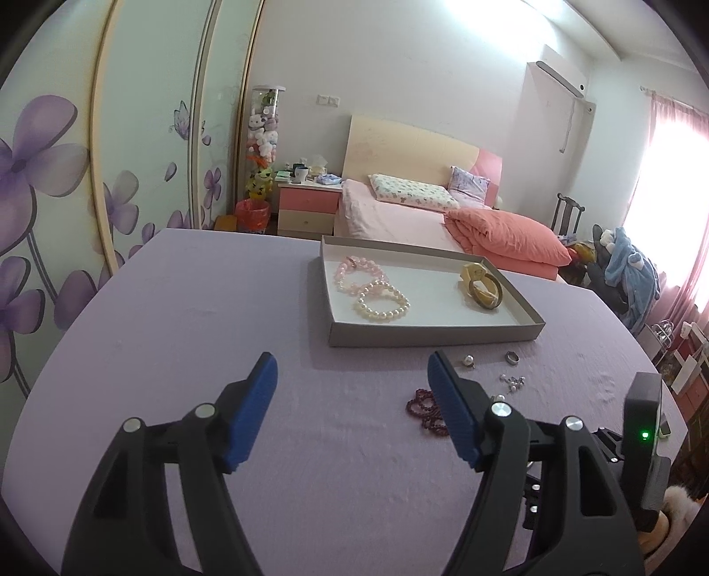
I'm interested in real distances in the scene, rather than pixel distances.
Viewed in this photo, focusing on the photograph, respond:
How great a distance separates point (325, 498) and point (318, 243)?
0.40 m

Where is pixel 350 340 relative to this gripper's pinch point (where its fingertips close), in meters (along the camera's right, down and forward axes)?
(-0.003, 0.018, 0.151)

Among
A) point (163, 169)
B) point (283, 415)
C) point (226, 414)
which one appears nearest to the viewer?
point (226, 414)

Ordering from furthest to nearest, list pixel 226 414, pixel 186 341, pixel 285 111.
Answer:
pixel 285 111 → pixel 186 341 → pixel 226 414

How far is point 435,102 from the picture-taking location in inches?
71.94

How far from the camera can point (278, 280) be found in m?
0.37

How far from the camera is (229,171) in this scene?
70.46 inches

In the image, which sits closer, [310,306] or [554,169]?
[310,306]

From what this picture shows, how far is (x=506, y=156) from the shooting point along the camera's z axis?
213.7 cm

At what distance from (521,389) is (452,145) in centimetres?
230.4

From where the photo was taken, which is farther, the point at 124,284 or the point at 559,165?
the point at 559,165

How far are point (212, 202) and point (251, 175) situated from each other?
0.46m

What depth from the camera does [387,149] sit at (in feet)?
6.53

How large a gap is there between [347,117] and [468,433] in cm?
228.2

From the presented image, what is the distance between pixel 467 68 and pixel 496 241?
176.4 cm

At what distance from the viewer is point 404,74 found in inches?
65.82

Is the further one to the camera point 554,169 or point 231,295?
point 554,169

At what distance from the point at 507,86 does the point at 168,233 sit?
2.86m

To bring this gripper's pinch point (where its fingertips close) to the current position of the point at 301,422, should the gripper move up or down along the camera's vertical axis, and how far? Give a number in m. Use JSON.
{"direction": "down", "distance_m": 0.077}

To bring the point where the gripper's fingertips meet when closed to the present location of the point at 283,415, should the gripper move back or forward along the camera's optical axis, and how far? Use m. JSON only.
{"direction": "forward", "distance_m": 0.079}

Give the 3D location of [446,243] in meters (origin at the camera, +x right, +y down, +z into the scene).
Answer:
(0.515, -0.259, 1.443)

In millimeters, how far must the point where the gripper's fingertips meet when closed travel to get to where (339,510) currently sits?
128

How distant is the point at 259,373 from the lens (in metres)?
0.10

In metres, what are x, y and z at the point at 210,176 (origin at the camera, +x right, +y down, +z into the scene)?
(-0.890, -0.703, 1.421)

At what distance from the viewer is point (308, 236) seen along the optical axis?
205.2 cm

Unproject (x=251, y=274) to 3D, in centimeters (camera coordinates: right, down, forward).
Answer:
(-14.4, -2.1, 36.6)

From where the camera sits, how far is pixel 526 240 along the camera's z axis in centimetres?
122.9
